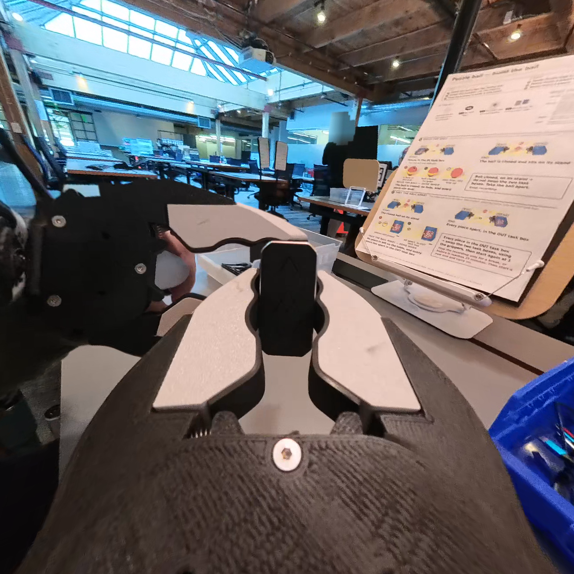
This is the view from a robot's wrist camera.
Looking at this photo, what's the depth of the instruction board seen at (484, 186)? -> About 16.7 inches.
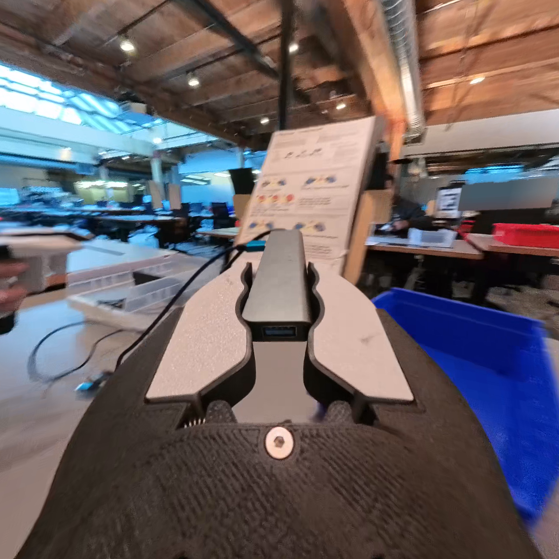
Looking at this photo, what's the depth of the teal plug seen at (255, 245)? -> About 8.0 inches.
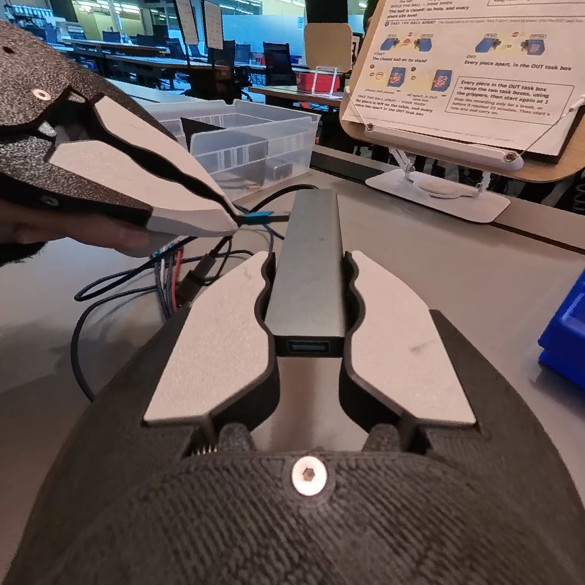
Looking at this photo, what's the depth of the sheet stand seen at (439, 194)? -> About 18.9 inches.
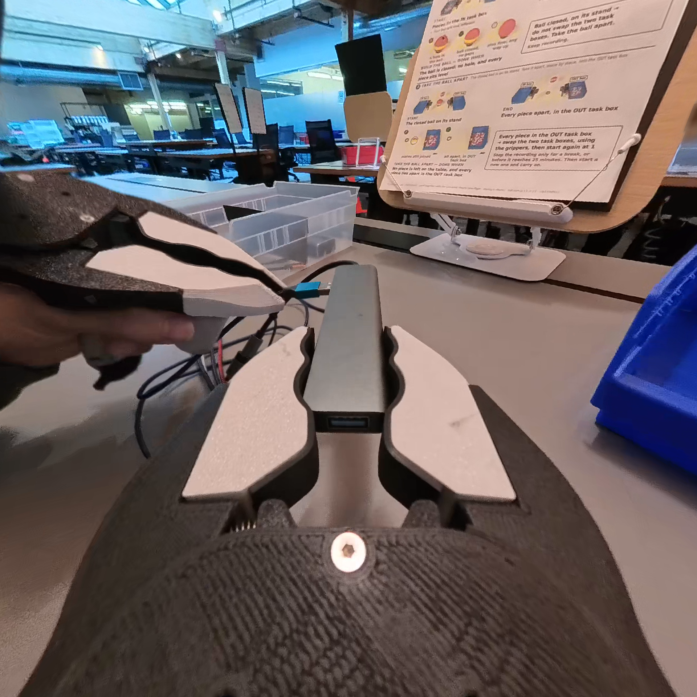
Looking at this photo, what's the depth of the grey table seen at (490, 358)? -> About 11.1 inches.
